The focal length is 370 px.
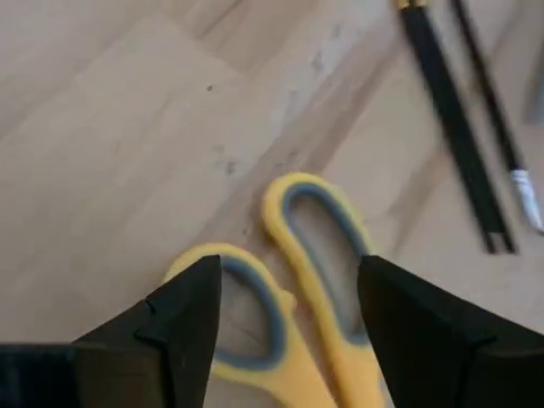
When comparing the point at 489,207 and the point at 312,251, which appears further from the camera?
the point at 489,207

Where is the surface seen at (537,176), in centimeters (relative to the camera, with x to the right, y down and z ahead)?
(14.0, -1.5, 19.8)

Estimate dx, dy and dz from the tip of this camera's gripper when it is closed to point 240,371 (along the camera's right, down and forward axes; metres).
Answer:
(-0.015, 0.034, 0.004)

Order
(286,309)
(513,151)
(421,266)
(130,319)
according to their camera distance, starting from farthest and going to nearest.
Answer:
1. (513,151)
2. (421,266)
3. (286,309)
4. (130,319)

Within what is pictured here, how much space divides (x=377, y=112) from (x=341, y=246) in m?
0.066

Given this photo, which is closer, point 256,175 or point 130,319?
point 130,319

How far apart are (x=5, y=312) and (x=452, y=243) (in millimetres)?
171

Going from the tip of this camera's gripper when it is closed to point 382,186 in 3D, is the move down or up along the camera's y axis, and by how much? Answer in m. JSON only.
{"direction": "up", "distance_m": 0.026}

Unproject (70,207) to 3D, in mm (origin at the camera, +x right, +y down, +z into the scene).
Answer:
(-65, 1, 113)

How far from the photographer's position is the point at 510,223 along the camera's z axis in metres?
0.182

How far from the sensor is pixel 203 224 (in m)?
0.127

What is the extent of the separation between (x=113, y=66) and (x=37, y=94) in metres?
0.028

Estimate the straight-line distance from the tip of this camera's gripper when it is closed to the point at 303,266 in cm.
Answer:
2.2

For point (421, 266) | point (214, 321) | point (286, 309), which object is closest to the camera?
point (214, 321)

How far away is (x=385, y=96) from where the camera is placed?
0.173m

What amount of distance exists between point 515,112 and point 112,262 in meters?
0.215

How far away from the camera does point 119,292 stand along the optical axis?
0.112 metres

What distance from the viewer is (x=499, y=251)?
175 mm

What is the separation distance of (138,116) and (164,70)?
22 millimetres

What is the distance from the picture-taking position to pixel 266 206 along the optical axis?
13.4 cm

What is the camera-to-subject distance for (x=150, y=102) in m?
0.131

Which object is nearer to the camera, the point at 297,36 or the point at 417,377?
the point at 417,377

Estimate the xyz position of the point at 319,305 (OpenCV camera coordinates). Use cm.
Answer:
(1.6, 3.6, 12.9)

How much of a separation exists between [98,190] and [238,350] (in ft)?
0.230

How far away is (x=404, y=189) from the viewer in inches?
6.42

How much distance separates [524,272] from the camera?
177mm

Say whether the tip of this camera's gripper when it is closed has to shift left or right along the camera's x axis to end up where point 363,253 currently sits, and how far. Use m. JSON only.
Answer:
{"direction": "right", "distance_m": 0.031}
